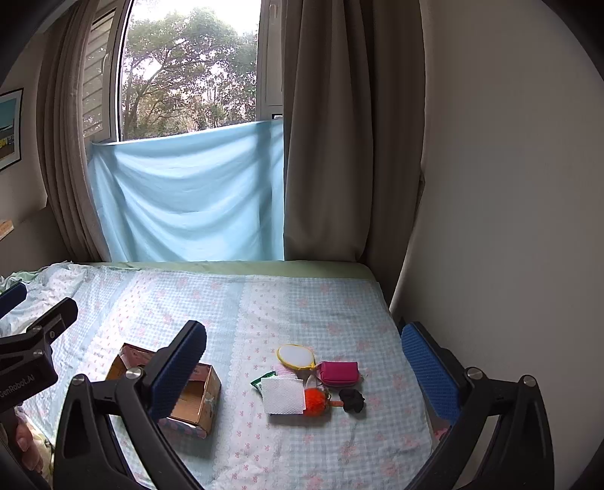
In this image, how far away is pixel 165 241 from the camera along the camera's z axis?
1217mm

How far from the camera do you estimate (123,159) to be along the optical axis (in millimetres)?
925

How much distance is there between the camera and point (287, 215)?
3.212 ft

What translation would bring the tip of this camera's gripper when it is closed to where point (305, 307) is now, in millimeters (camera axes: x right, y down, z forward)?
(6, 137, 690)

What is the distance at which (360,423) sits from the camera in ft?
1.511

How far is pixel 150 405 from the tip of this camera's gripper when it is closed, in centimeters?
9.3

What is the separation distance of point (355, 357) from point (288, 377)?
0.214 meters

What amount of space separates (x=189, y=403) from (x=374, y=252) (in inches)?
36.76

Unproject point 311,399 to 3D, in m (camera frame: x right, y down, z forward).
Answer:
(0.019, 0.338, 0.483)

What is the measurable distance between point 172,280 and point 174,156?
0.626 m

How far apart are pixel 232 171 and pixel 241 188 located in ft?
0.327

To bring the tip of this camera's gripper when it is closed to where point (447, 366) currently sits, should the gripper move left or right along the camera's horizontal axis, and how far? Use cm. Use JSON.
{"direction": "right", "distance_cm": 5.6}

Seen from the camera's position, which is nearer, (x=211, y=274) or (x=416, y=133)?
(x=416, y=133)

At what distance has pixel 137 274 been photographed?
926mm

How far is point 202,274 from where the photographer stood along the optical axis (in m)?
0.954

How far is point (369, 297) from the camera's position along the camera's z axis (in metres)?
0.852

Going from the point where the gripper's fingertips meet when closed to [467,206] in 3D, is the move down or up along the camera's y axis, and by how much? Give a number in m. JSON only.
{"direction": "up", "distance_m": 0.193}

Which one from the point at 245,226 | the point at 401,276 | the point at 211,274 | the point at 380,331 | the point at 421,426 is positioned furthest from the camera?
the point at 245,226

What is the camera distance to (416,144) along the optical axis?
742mm

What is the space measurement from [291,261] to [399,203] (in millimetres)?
545

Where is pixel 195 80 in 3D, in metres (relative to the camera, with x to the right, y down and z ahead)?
(-0.534, -0.883, 0.799)

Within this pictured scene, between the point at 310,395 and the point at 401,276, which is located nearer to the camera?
the point at 310,395

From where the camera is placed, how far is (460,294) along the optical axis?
1.973 ft

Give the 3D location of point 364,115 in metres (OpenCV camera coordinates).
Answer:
(0.229, -0.533, 0.721)

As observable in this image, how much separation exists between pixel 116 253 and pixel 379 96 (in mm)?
1742

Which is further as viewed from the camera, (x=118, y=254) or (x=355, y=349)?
(x=118, y=254)

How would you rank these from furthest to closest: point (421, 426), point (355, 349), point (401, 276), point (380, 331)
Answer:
point (401, 276) > point (380, 331) > point (355, 349) > point (421, 426)
